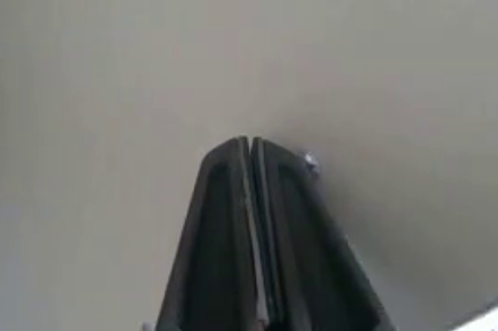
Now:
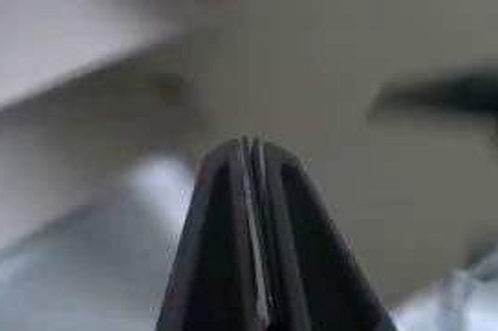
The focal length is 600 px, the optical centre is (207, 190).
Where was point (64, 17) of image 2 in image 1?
out of view
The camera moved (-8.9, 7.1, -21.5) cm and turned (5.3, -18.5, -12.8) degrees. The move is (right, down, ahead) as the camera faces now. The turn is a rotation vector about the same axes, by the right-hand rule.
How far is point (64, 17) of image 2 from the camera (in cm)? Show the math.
Same point in image 1: out of view, so can't triangulate
Estimated depth ~ 62.4 cm
